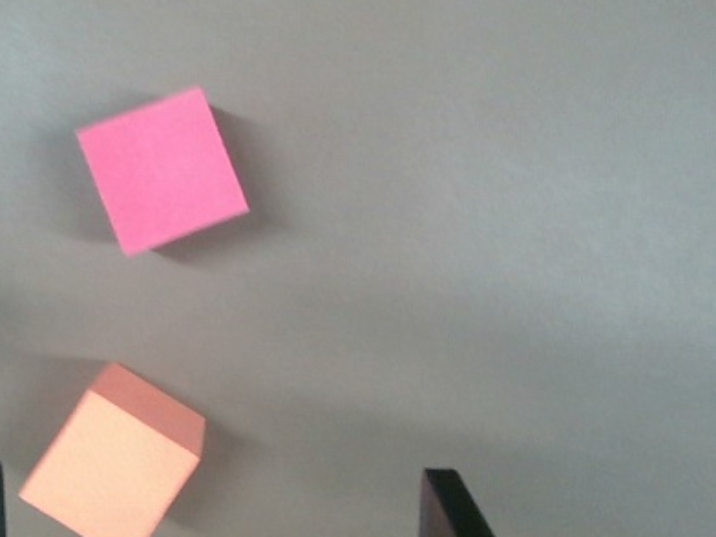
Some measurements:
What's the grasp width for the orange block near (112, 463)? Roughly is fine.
roughly 6 centimeters
